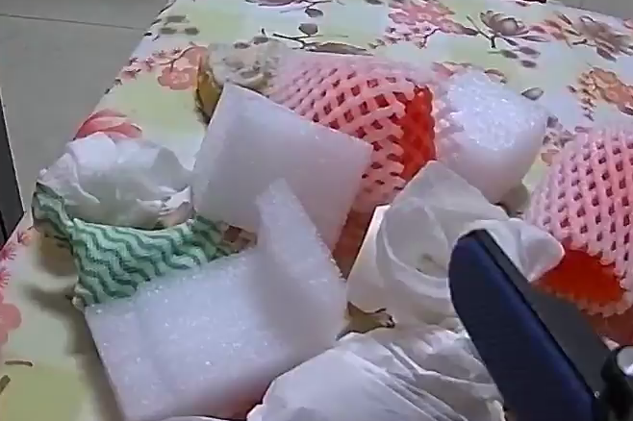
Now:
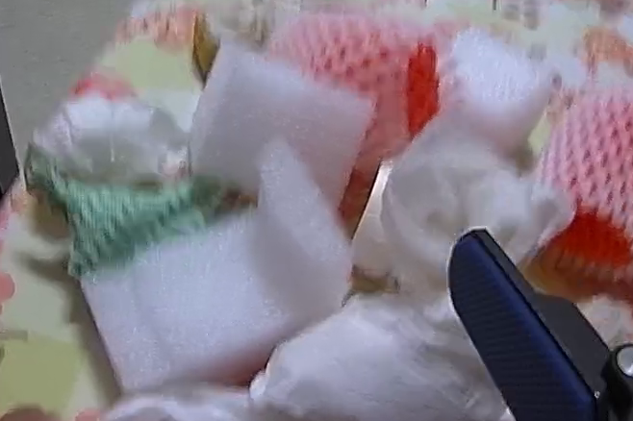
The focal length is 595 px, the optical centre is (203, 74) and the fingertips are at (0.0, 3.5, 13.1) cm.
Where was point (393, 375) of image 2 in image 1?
[387, 405]
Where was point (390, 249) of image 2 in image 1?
[383, 289]
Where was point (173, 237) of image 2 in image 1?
[176, 273]
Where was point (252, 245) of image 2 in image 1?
[252, 282]
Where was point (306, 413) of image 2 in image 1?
out of view
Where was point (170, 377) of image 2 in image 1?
[172, 408]
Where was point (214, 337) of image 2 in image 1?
[214, 370]
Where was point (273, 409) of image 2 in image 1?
out of view
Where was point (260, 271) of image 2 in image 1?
[259, 306]
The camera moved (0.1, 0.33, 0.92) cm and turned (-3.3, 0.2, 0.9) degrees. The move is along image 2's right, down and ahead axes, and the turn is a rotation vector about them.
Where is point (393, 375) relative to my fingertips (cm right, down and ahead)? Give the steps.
In image 1: (387, 405)
Lens distortion: too large to triangulate
Depth by eye ≈ 14.9 cm
Right of the camera ≈ 5.4 cm
Down from the camera ≈ 8.6 cm
From the fingertips = (right, down, depth) − fingertips = (5.4, 8.6, 14.9) − (0.0, 3.5, 13.1) = (5.4, 5.1, 1.8) cm
Is that point where the fingertips would close? no
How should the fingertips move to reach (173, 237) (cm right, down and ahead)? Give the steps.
In image 1: (176, 273)
Lens distortion: small
With the camera's turn undone = (176, 273) rotated by (3.3, -0.2, -0.9) degrees = (177, 236)
Disparity in x = 177 − 173 = 4 px, too small to triangulate
Depth by eye ≈ 22.1 cm
Right of the camera ≈ -1.2 cm
Down from the camera ≈ 6.2 cm
From the fingertips = (right, down, depth) − fingertips = (-1.2, 6.2, 22.1) − (0.0, 3.5, 13.1) = (-1.2, 2.7, 9.0) cm
Is that point where the fingertips would close? no
